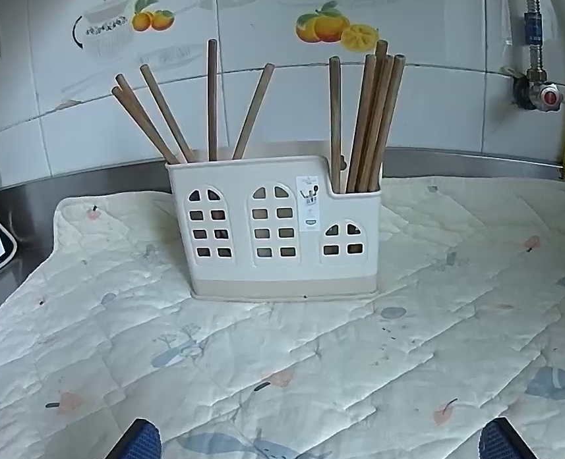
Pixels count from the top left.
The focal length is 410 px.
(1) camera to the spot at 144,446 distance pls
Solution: Approx. 9.3 centimeters
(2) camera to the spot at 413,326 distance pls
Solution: Approx. 33.5 centimeters
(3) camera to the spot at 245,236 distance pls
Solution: Approx. 37.4 centimeters
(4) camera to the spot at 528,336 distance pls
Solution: Approx. 30.1 centimeters
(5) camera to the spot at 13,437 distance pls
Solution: Approx. 24.2 centimeters
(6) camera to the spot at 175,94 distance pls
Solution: Approx. 52.7 centimeters
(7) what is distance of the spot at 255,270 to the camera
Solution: Approx. 38.7 centimeters
